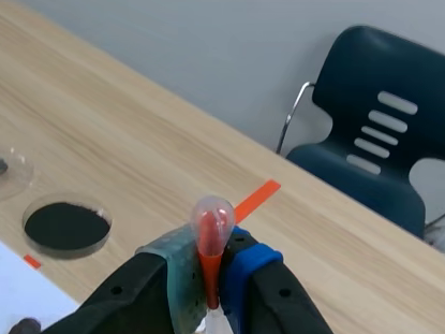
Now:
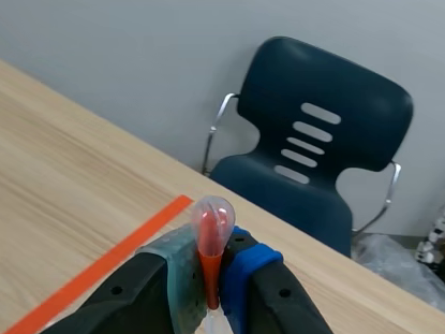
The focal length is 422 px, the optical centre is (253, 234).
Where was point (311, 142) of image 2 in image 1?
[386, 131]
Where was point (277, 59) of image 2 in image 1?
[355, 48]
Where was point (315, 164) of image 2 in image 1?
[388, 155]
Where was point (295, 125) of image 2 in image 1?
[370, 114]
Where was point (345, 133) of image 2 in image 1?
[422, 123]
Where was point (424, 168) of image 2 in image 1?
out of view
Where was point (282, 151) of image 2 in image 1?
[355, 141]
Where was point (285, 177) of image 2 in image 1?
[356, 167]
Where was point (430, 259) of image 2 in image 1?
out of view
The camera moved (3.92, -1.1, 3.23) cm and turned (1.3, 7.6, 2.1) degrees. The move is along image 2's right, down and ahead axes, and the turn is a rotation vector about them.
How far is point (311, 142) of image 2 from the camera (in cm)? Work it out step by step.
Match in image 1: (386, 131)
Lens distortion: small
Corrected for the turn = (386, 131) rotated by (-1.3, -7.6, -2.1) degrees = (323, 141)
Disparity in x = 323 − 311 = 12 px
Pixels from centre = 323 − 253 = 70 px
Depth = (focal length × move right − pixels from centre × move ahead) ÷ disparity = (422 × 3.92 − 70 × 3.23) ÷ 12 = (1654.24 − 226.1) ÷ 12 = 1428.14 ÷ 12 = 119.0 cm
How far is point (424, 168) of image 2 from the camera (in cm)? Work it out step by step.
Match in image 1: out of view, so can't triangulate
Depth ≈ 158.7 cm
